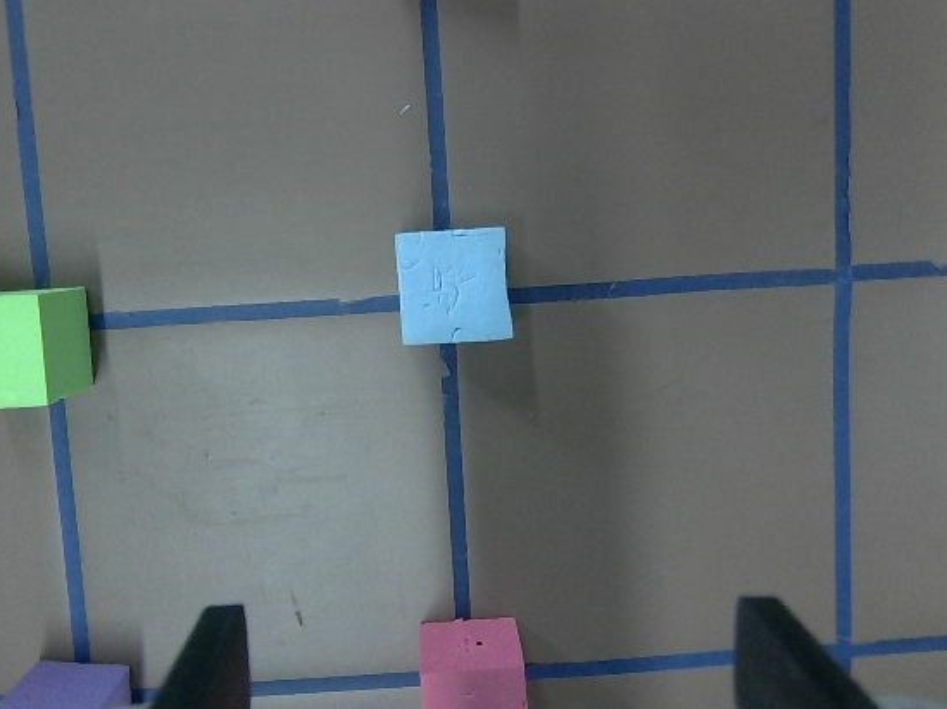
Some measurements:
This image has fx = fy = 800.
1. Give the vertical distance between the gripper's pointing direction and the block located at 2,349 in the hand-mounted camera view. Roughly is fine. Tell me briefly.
Move 2 centimetres up.
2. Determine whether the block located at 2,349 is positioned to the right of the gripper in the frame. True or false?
False
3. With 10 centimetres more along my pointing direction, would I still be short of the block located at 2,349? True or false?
True
